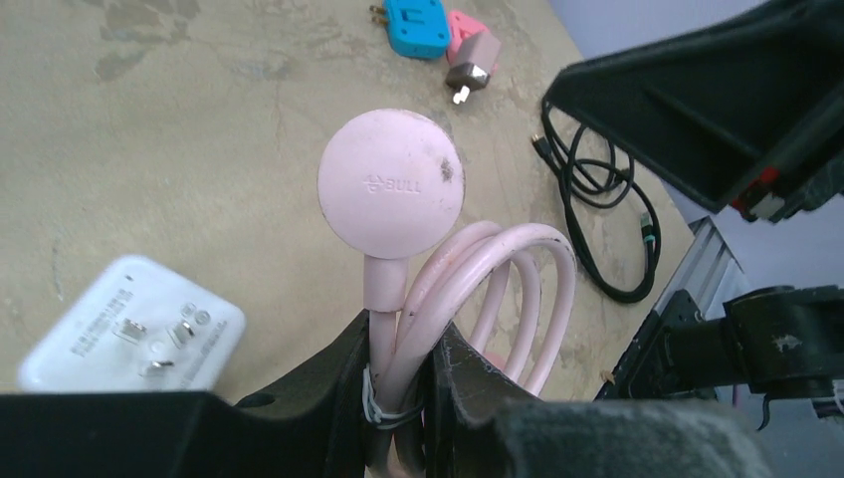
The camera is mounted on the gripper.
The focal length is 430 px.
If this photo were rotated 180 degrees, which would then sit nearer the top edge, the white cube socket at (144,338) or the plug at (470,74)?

The white cube socket.

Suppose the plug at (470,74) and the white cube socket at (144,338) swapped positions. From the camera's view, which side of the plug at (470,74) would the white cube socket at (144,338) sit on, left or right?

Right.

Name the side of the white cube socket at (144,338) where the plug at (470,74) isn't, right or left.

Left.

